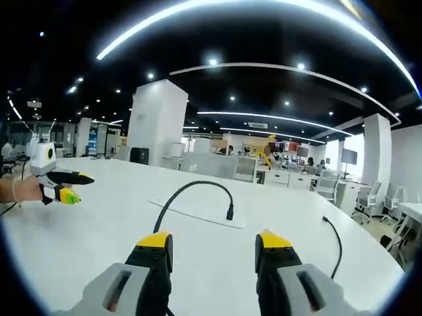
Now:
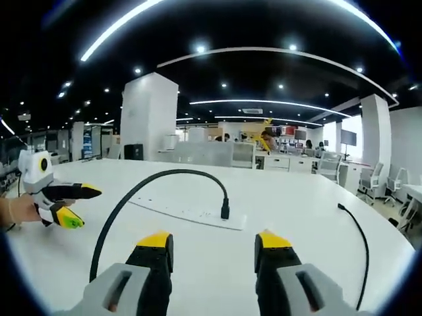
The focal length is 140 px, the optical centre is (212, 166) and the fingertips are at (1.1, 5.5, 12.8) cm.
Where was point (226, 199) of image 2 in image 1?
[231, 204]
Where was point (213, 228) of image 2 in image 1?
[215, 225]
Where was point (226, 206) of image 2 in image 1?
[231, 210]
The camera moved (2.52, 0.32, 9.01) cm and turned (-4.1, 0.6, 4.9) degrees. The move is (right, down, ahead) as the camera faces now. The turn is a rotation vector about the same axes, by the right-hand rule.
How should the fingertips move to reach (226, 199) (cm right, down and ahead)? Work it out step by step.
In image 1: (231, 204)
Lens distortion: small
Without the rotation = (231, 204) rotated by (4.1, -0.6, -4.9) degrees = (232, 192)
Parallax in y = 192 - 199 = -7 px, too small to triangulate
Depth ≈ 25.8 cm
Right of the camera = (x - centre x) × depth / focal length = (226 - 212) × 25.8 / 140 = 2.6 cm
Down from the camera = (y - centre y) × depth / focal length = (199 - 166) × 25.8 / 140 = 6.1 cm
Offset = (right, down, depth) - fingertips = (2.6, 6.1, 25.8) - (1.1, 5.5, 12.8) = (1.5, 0.6, 13.0) cm
If I closed now, would that point be between the fingertips? no
